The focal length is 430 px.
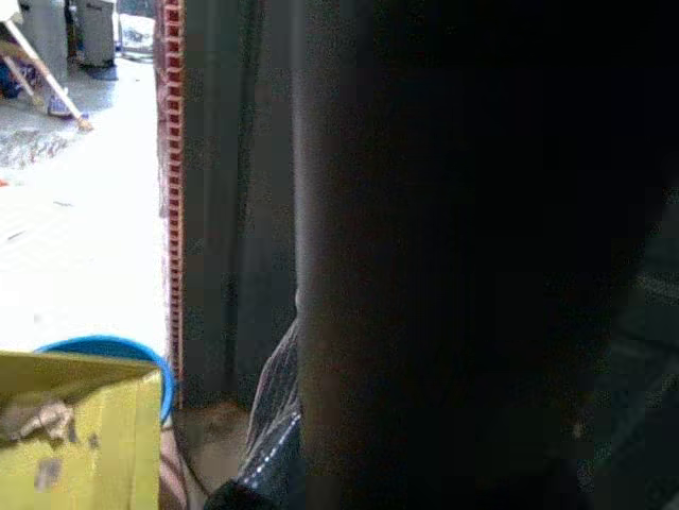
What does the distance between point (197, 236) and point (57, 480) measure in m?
0.381

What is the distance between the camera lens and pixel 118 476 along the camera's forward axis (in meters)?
0.560

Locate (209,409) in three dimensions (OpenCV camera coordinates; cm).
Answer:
(-28.9, 34.9, 92.4)

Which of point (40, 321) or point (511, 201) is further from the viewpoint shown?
point (40, 321)

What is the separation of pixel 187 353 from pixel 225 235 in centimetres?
28.0

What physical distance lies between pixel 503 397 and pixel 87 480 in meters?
0.671

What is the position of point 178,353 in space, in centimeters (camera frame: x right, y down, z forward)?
(-32.1, 20.5, 83.4)

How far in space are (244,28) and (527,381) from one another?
23.00 inches

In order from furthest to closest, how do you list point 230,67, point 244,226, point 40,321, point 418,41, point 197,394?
1. point 40,321
2. point 197,394
3. point 244,226
4. point 230,67
5. point 418,41

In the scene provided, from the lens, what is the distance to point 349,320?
6.5 centimetres

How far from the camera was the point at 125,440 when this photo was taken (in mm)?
598

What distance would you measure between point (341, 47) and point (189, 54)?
1.887 feet

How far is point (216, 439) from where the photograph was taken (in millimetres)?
873

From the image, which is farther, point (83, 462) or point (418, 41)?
point (83, 462)

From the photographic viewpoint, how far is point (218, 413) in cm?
92.0

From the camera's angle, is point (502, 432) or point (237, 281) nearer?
point (502, 432)

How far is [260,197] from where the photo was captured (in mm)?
663

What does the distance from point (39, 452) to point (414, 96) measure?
73.5 cm

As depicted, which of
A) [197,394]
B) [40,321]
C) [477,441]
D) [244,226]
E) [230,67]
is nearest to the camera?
[477,441]

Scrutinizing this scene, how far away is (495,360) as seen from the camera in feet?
0.198

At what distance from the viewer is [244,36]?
0.548m

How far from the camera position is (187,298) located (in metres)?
0.786

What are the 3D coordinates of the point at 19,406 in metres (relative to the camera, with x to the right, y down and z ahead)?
(-0.464, 0.227, 0.612)
